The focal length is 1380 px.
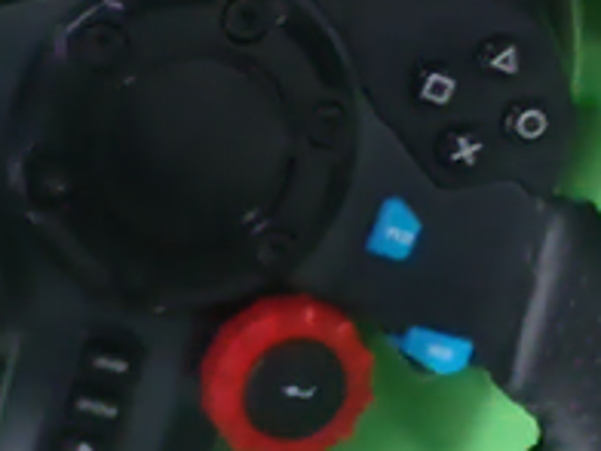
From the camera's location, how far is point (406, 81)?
280mm

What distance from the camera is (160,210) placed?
0.891 feet

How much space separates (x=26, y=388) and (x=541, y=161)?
114 mm

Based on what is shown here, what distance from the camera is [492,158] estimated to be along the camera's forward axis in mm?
286

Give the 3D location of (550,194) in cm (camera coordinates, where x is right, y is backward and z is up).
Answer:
(5.2, -29.2, 0.6)

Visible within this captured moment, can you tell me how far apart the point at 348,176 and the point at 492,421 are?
0.472ft

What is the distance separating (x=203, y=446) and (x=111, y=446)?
23 millimetres

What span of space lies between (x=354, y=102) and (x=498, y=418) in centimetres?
15.3

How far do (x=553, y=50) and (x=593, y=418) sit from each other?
78 millimetres

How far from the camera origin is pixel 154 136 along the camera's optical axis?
266mm

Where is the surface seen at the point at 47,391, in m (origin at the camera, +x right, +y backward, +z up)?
(-0.051, -0.275, -0.033)

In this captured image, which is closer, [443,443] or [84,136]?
[84,136]

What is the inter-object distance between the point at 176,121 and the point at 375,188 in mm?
45

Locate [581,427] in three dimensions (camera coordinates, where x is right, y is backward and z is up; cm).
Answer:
(5.9, -30.1, -4.3)

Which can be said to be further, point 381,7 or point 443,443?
point 443,443

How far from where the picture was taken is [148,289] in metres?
0.274

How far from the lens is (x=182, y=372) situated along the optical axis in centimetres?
28.4

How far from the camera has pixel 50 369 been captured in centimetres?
27.4

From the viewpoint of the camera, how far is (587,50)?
1.295ft

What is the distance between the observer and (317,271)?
11.25 inches
